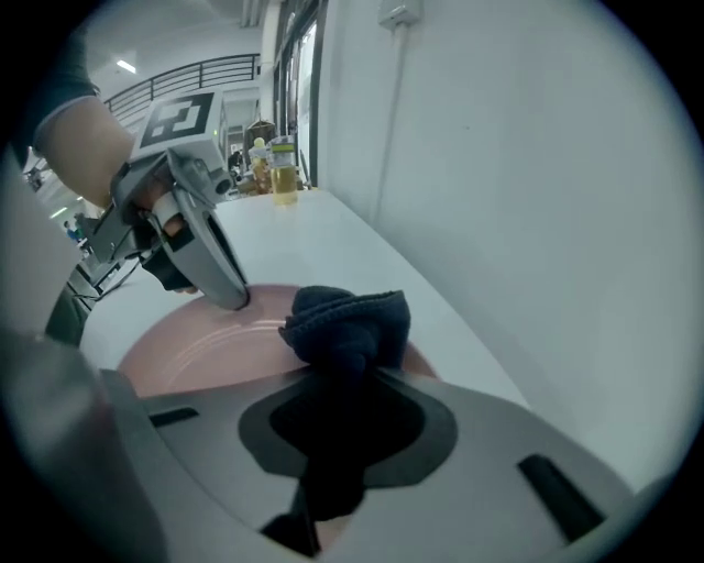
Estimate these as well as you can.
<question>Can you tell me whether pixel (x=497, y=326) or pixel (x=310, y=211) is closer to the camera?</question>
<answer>Pixel (x=497, y=326).</answer>
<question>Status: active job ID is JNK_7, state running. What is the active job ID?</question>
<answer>JNK_7</answer>
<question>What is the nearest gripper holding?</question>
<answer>It is holding a bunched dark-blue cloth.</answer>
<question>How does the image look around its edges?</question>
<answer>The corners are black and the view is curved, as with a fisheye lens.</answer>
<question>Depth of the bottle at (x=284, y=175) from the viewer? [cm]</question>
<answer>34.6 cm.</answer>
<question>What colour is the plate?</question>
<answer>Pink</answer>
